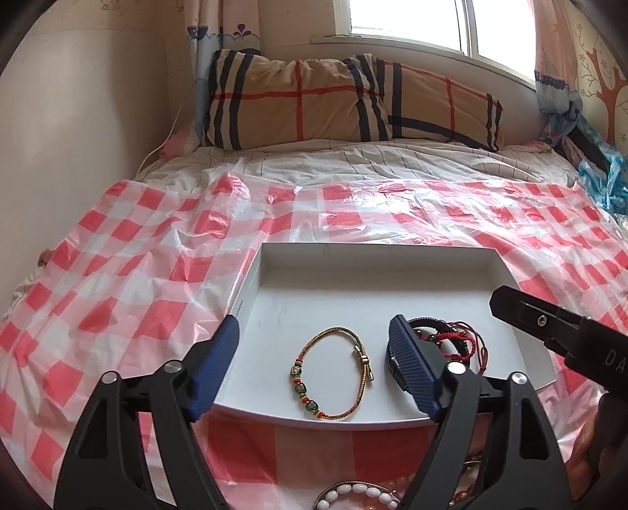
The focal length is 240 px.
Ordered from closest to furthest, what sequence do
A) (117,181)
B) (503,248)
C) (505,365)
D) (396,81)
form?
(505,365), (503,248), (117,181), (396,81)

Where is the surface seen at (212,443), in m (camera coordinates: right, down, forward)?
(-0.075, 0.141, 0.129)

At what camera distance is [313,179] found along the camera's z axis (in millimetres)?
539

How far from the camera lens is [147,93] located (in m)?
0.641

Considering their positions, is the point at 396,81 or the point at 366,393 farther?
the point at 396,81

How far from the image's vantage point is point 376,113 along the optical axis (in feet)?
2.275

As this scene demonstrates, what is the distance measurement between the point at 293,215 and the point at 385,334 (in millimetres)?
263

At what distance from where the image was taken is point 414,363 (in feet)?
0.270

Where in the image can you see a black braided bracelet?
[460, 344]

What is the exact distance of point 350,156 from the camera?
0.633 meters

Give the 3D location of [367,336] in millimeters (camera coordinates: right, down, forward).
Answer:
(51, 74, 209)

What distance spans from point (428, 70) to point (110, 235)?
1175mm

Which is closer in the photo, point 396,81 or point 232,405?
point 232,405

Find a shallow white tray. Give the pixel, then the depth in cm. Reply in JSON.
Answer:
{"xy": [377, 259], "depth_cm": 26.5}

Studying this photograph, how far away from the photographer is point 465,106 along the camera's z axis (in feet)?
2.189

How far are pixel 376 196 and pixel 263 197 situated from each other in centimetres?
22.4

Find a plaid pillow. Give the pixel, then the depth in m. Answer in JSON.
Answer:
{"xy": [334, 102], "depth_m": 0.664}

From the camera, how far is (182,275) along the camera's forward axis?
0.289 m

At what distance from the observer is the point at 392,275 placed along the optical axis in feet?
0.867

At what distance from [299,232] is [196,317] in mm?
200
